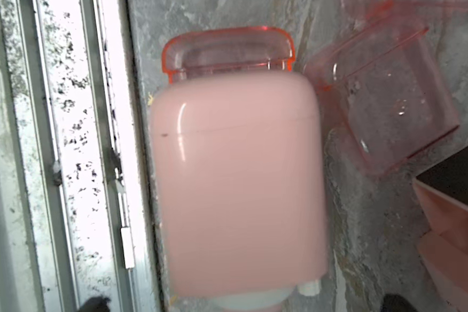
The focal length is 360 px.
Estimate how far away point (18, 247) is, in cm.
18.1
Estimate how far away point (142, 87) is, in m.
0.182
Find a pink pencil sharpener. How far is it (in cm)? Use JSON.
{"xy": [238, 188], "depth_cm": 11.9}
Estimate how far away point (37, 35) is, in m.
0.175
